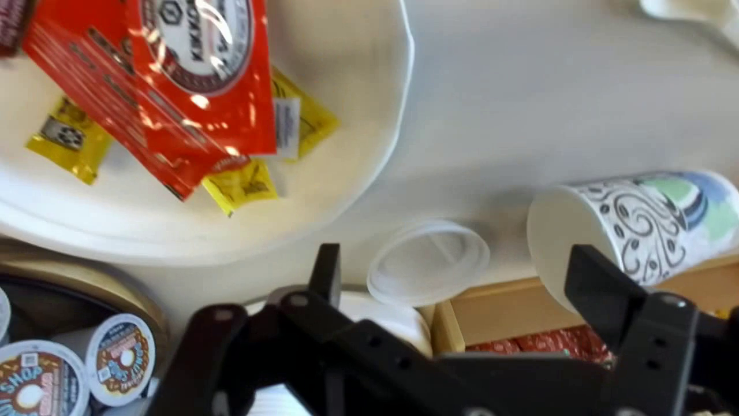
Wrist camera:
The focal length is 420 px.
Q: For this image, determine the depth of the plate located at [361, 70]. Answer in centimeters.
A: roughly 19.4 centimeters
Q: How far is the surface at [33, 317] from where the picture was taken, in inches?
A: roughly 8.6 inches
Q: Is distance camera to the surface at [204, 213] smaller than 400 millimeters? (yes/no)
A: yes
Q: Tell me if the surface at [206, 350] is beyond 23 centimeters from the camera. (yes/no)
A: no
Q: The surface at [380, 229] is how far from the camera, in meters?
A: roughly 0.293 meters
